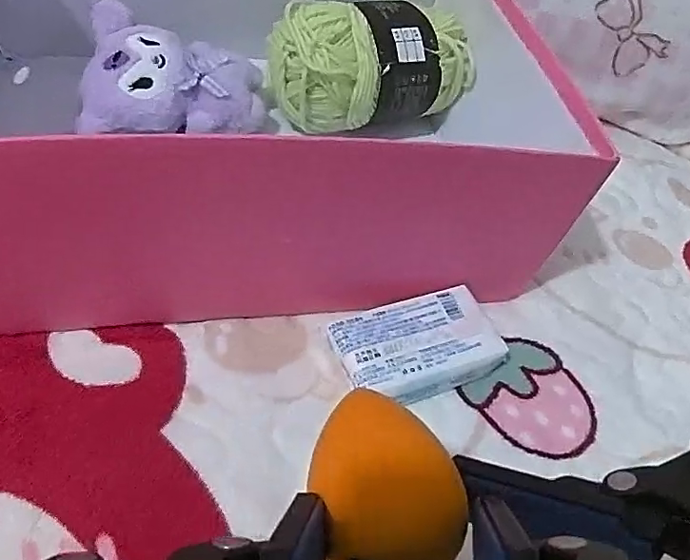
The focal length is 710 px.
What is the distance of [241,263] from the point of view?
0.954 feet

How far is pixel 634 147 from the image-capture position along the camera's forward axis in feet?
1.694

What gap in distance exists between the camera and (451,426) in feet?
1.037

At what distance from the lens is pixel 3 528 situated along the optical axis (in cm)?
22.7

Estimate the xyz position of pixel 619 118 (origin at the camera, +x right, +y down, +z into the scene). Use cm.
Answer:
(21.3, -13.1, 52.3)

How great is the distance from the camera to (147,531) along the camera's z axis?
247 millimetres

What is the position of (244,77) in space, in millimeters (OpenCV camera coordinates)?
(-56, -113, 382)

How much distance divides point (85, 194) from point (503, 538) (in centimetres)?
18.3

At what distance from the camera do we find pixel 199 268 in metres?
0.285

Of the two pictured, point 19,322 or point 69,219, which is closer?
point 69,219

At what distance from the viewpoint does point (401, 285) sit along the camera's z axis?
1.102ft

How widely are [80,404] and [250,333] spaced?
85 mm

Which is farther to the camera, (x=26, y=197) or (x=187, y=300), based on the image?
(x=187, y=300)

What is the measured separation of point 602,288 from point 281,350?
0.657 feet

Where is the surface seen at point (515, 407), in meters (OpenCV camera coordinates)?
(0.082, 0.061, 0.331)

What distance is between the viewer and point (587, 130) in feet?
1.051

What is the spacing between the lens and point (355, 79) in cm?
37.5

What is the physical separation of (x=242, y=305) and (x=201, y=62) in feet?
0.490

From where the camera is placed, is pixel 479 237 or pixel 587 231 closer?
pixel 479 237

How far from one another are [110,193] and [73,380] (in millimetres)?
88

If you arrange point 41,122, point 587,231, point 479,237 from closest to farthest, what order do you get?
1. point 479,237
2. point 41,122
3. point 587,231

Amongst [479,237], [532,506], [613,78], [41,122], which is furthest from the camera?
[613,78]

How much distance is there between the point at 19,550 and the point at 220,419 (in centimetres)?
10.0
